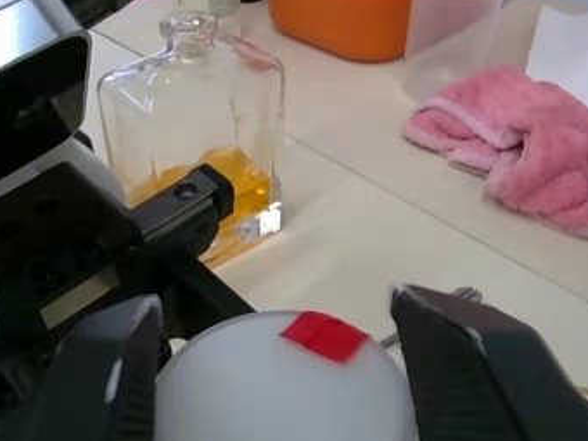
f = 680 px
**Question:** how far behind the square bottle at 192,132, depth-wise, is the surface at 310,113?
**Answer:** 7.7 inches

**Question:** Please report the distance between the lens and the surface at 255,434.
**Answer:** 3.5 inches

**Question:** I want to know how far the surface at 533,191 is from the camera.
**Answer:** 17.2 inches

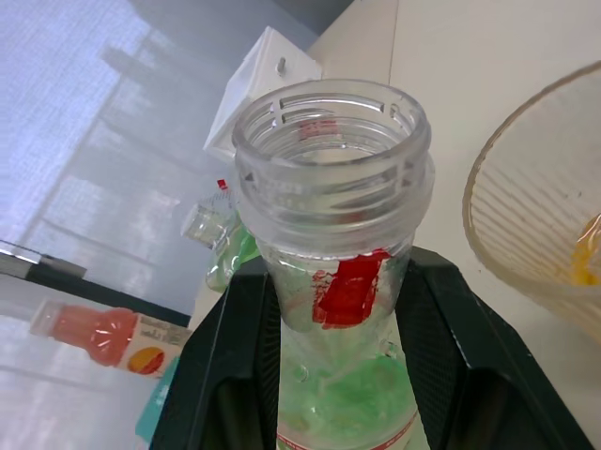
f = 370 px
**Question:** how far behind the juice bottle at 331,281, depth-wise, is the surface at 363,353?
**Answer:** 1.0 inches

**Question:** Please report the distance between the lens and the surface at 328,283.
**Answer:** 2.7 inches

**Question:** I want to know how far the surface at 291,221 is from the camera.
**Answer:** 2.5 inches

